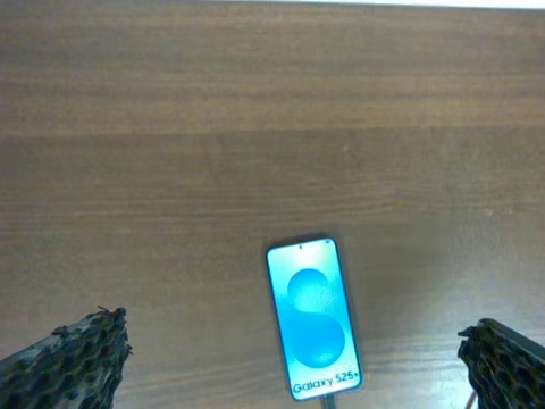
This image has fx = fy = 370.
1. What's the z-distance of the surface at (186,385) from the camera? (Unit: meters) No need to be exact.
0.37 meters
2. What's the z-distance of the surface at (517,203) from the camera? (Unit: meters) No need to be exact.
0.41 meters
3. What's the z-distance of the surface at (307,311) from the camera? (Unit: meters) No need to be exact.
0.38 meters
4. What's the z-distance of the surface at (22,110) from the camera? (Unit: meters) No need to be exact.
0.39 meters
